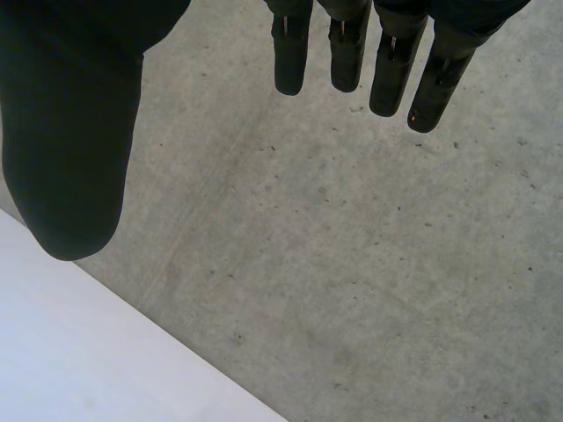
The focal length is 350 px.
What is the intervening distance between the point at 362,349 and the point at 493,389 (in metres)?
0.225

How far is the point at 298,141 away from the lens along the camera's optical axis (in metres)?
0.674

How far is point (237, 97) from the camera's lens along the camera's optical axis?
0.703 metres

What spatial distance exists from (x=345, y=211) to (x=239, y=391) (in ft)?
1.282

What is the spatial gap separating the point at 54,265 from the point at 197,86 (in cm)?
46.7

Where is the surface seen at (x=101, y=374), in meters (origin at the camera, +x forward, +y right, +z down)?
(0.501, -0.258, 0.244)

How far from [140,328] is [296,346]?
29.7 centimetres

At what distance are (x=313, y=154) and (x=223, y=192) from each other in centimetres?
19.2

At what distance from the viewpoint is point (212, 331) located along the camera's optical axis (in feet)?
2.234

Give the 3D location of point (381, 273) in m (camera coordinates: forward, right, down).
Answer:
(0.631, 0.188, 0.120)

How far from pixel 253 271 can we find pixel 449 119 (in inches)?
18.11

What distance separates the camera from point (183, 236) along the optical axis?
0.705 m

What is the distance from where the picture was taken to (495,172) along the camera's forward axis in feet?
1.987

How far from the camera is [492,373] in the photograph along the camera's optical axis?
58.9cm

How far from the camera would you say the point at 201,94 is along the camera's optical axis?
2.351 feet

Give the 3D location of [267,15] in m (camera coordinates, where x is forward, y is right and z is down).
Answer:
(0.703, -0.021, -0.394)

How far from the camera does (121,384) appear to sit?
1.662 ft

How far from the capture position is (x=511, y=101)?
1.992ft
